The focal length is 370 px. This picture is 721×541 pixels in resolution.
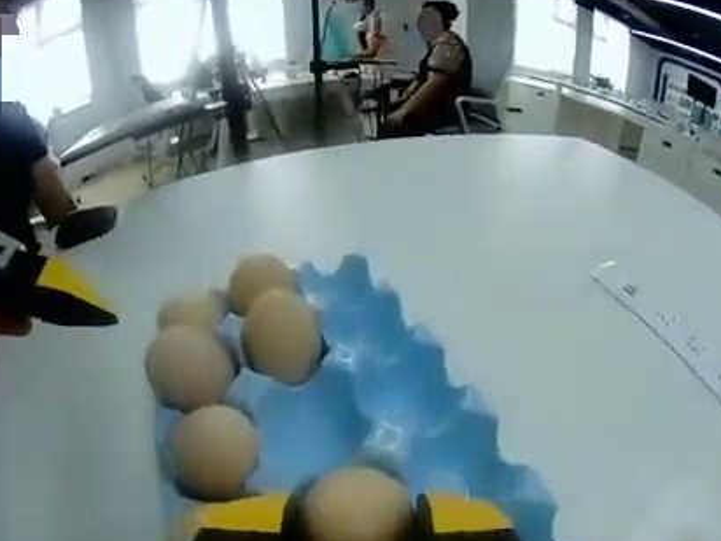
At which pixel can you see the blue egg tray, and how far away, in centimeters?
(396, 401), 16.5 centimeters

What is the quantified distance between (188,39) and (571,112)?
376.0 cm

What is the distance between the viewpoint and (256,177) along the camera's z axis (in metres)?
0.503

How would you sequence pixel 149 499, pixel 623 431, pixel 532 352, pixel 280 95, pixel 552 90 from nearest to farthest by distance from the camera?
pixel 149 499, pixel 623 431, pixel 532 352, pixel 280 95, pixel 552 90

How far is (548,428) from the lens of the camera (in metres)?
0.173

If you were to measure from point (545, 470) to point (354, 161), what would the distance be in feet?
1.583

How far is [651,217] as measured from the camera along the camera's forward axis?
427mm

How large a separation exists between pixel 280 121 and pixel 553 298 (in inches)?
74.14

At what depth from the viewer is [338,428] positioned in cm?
15.5

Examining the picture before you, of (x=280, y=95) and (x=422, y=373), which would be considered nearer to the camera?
(x=422, y=373)

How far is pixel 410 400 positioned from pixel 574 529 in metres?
0.109

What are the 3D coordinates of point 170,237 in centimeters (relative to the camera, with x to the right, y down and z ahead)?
(-20.8, -4.2, 36.9)

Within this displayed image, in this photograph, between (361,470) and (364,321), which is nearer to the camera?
(361,470)

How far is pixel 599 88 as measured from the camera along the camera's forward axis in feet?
14.023

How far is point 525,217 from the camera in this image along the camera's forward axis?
38.6 cm

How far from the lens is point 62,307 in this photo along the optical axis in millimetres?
135

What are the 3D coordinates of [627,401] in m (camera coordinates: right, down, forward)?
(0.173, 0.077, 0.181)

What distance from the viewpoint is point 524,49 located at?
398.9 centimetres
